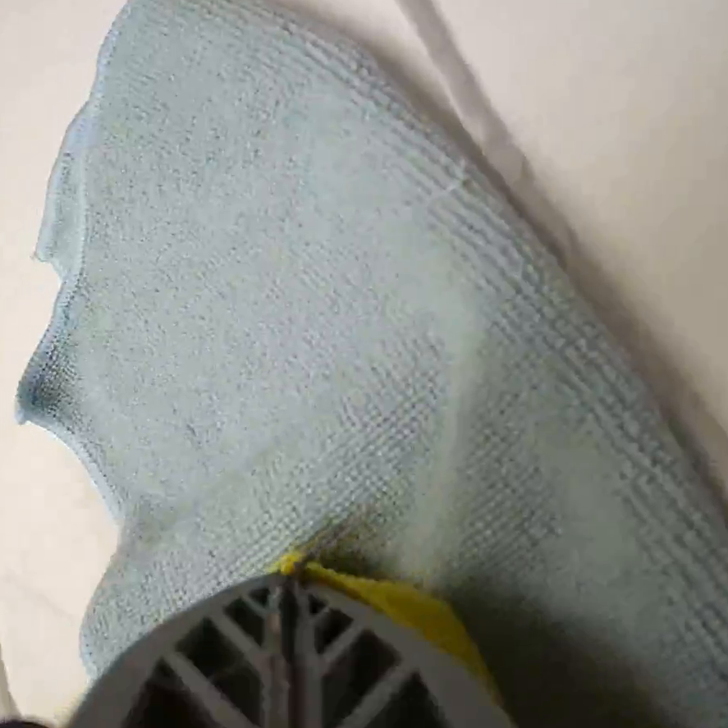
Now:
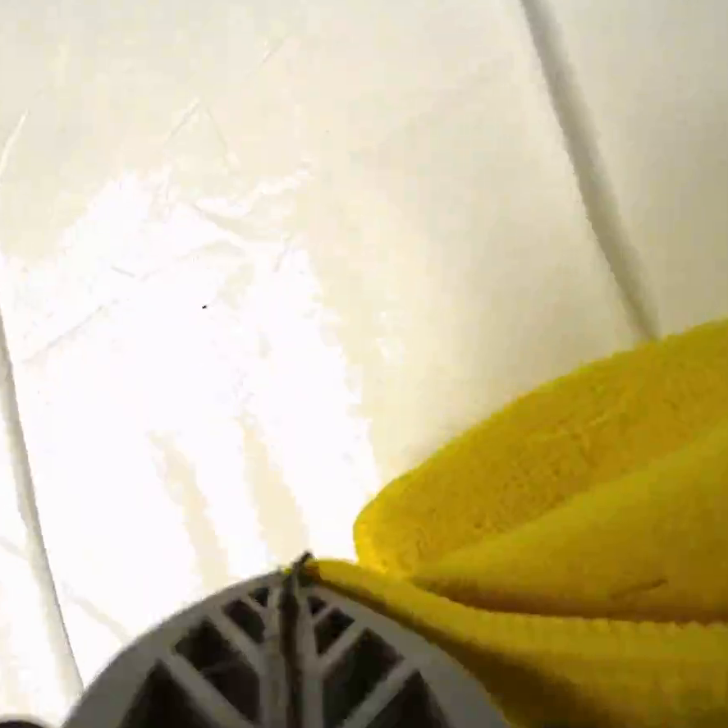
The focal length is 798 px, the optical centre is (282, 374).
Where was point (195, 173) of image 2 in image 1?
out of view
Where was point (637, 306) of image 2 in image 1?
out of view
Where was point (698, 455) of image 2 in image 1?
out of view
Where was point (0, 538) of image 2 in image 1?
out of view
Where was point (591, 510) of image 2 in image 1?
out of view
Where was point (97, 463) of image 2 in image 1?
out of view
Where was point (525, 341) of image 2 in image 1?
out of view
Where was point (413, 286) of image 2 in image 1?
out of view
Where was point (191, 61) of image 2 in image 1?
out of view
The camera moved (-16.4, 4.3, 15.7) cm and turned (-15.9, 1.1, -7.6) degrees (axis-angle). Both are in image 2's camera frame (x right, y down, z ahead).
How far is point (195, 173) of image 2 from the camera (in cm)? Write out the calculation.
Match in image 1: out of view, so can't triangulate
Estimated depth: about 19.8 cm
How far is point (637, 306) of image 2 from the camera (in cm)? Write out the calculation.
Match in image 1: out of view, so can't triangulate
Estimated depth: about 12.7 cm
